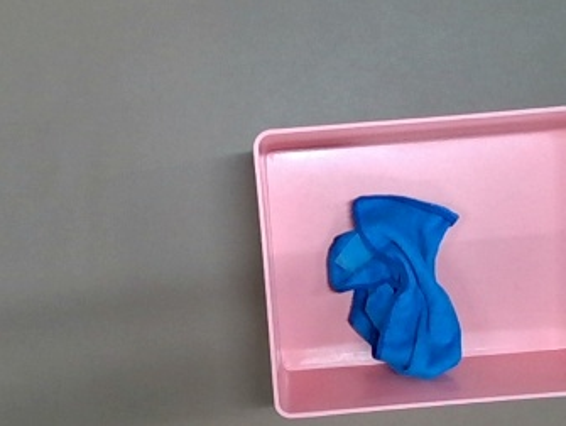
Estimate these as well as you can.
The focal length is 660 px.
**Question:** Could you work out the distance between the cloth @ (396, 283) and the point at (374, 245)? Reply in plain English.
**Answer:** About 1.6 inches, straight-line.

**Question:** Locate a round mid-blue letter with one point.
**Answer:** I can't find the round mid-blue letter in this picture.

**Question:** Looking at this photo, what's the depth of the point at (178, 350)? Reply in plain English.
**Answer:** Depth: 25.0 inches.

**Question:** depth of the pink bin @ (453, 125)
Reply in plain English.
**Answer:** Somewhere near 23.3 inches.

